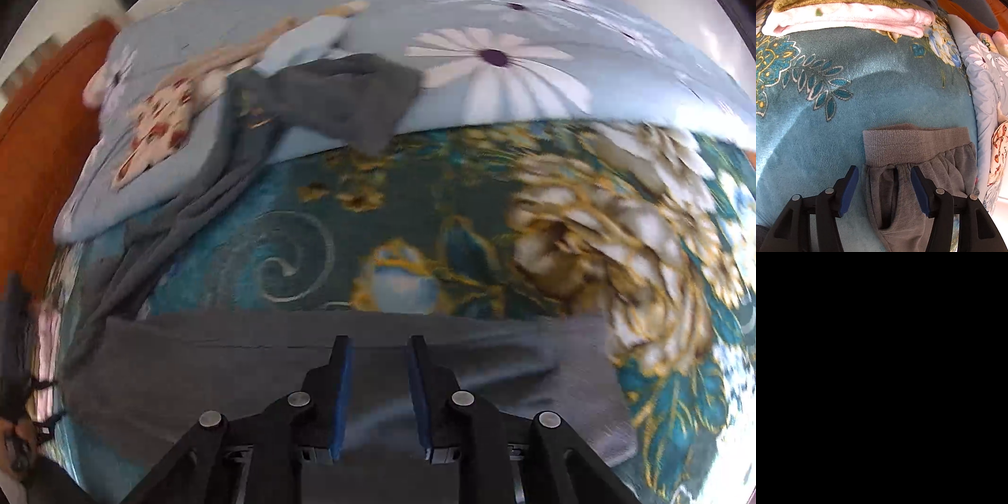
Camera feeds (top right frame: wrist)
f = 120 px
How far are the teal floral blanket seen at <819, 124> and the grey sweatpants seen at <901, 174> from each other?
About 12.1 centimeters, straight-line.

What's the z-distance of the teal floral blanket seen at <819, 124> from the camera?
12.5 centimeters from the camera.

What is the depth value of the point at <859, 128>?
The point at <859, 128> sits about 14.7 centimeters away.

